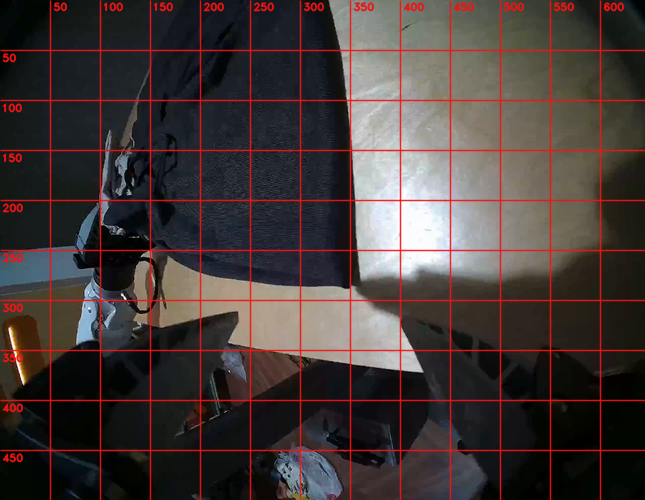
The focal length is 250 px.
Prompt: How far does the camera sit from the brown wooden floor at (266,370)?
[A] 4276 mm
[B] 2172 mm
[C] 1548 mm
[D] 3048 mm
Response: [C]

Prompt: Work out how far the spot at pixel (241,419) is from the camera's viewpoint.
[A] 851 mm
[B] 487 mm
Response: [B]

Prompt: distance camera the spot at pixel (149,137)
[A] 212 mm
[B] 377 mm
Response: [B]

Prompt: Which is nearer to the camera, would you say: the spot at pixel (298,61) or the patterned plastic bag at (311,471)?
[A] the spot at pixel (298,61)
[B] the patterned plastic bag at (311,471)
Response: [A]

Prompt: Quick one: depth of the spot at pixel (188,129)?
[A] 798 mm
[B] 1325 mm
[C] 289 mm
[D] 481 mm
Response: [C]

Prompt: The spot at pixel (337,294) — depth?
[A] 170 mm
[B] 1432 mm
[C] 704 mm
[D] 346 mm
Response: [A]

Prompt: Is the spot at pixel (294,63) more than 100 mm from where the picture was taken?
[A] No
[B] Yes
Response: [B]

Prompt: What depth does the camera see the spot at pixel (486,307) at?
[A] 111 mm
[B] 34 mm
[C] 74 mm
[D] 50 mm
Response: [A]

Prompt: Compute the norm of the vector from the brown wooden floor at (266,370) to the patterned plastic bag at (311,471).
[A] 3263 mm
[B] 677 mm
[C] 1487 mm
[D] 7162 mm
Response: [B]

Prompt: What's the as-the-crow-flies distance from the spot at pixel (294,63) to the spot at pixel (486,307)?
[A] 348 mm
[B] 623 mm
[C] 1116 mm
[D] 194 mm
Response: [D]

